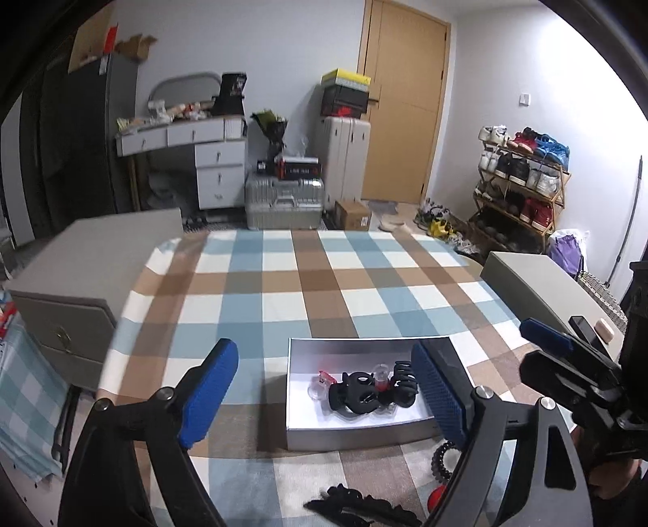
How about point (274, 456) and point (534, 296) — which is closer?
point (274, 456)

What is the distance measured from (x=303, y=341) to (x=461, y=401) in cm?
18.7

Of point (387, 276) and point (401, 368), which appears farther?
point (387, 276)

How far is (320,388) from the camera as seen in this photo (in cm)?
25.7

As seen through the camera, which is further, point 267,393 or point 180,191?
point 180,191

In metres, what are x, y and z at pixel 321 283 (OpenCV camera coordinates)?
(-0.005, 0.012, 0.421)

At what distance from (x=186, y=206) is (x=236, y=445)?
180.7 centimetres

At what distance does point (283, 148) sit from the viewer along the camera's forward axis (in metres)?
1.572

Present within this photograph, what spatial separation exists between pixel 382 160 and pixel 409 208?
1.737 ft

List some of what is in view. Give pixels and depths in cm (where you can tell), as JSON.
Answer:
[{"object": "shallow silver box", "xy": [357, 435], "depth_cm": 17.5}, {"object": "checked cloth", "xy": [324, 283], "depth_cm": 42.2}, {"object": "black lace band", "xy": [357, 505]}, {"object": "black coil hair tie", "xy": [444, 460]}, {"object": "grey cabinet", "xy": [81, 283]}, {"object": "grey box", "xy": [539, 283], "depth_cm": 41.6}]

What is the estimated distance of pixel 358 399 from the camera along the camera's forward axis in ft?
0.729

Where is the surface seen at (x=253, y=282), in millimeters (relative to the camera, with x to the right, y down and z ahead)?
(-117, 9, 404)

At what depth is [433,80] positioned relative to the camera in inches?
64.83

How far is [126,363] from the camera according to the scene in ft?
0.766

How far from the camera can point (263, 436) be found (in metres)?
0.204

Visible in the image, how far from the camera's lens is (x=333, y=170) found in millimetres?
1555

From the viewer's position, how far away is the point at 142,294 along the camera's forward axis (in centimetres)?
33.7
